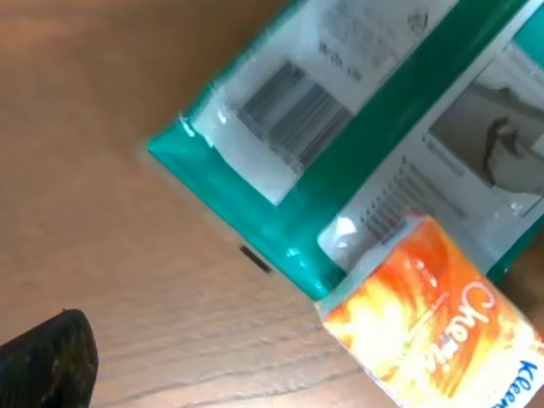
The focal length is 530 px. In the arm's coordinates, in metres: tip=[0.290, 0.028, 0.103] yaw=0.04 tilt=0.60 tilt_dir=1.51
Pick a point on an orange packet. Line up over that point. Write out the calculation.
Orange packet: pixel (440, 338)
Spot straight below the gripper: (334, 307)
Gap right in the picture ~ 0.036 m
Gap up in the picture ~ -0.009 m
Picture right, in the arm's axes = (cos(yaw), sin(yaw)) = (cos(0.04), sin(0.04)) = (0.999, 0.040)
Picture up, in the arm's axes = (-sin(yaw), cos(yaw)) = (-0.040, 0.999)
Move = gap right * picture right + gap up * picture up = 0.036 * (0.999, 0.040) + (-0.009) * (-0.040, 0.999) = (0.036, -0.008) m
Target = tip + move = (0.290, 0.028) + (0.036, -0.008) = (0.326, 0.020) m
Length of the move = sqrt(0.036**2 + (-0.008)**2) = 0.037 m
Lined up before the move (within 0.02 m)? 0.037 >= 0.02, so no
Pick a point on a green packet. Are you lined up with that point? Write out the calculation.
Green packet: pixel (440, 86)
Spot straight below the gripper: (334, 307)
Gap right in the picture ~ 0.040 m
Gap up in the picture ~ 0.080 m
Picture right, in the arm's axes = (cos(yaw), sin(yaw)) = (cos(0.04), sin(0.04)) = (0.999, 0.040)
Picture up, in the arm's axes = (-sin(yaw), cos(yaw)) = (-0.040, 0.999)
Move = gap right * picture right + gap up * picture up = 0.040 * (0.999, 0.040) + 0.080 * (-0.040, 0.999) = (0.037, 0.082) m
Target = tip + move = (0.290, 0.028) + (0.037, 0.082) = (0.327, 0.110) m
Length of the move = sqrt(0.037**2 + 0.082**2) = 0.090 m
Lined up (within 0.02 m)? 0.090 >= 0.02, so no
